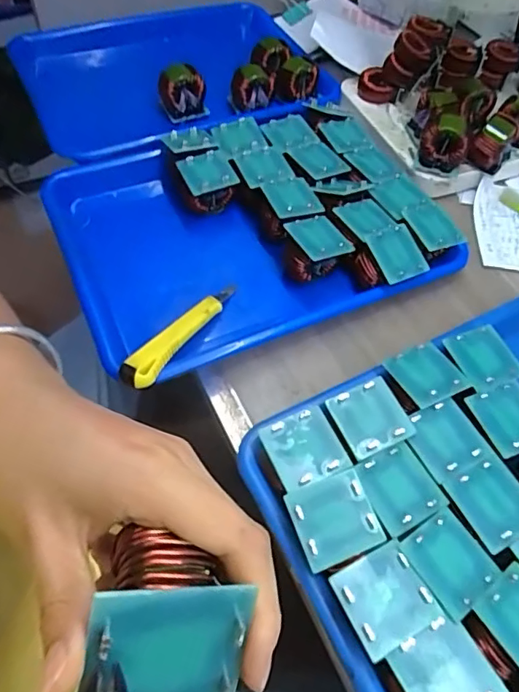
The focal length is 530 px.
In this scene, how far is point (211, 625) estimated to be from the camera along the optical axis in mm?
161

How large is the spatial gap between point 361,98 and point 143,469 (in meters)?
0.571

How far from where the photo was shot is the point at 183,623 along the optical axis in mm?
158

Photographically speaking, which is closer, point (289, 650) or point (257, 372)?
point (257, 372)

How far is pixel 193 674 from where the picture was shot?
0.541ft

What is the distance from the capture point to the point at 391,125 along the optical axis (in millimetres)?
586

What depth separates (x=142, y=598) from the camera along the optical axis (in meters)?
0.151

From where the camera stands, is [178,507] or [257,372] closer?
[178,507]

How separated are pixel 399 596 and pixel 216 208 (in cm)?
36.8

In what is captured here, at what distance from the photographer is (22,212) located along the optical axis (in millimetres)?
1557

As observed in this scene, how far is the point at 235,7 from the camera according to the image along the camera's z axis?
2.384 feet

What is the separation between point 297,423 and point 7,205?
4.854 ft

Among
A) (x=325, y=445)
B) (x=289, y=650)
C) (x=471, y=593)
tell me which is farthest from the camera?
(x=289, y=650)

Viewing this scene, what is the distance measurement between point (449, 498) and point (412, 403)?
66mm

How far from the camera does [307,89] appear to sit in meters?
0.625

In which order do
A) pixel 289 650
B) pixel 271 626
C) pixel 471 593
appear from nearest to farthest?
pixel 271 626 < pixel 471 593 < pixel 289 650

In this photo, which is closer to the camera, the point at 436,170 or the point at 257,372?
the point at 257,372

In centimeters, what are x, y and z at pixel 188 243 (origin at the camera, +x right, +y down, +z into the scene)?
(-6.7, -9.9, 50.1)

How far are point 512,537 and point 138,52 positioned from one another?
71.5 cm

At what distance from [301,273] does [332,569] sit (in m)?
0.238

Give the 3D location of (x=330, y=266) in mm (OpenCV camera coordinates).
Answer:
(63, -71, 461)

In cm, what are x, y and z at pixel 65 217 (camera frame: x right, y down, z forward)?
(-17.6, -11.8, 48.4)

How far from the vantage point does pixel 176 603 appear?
15.5cm
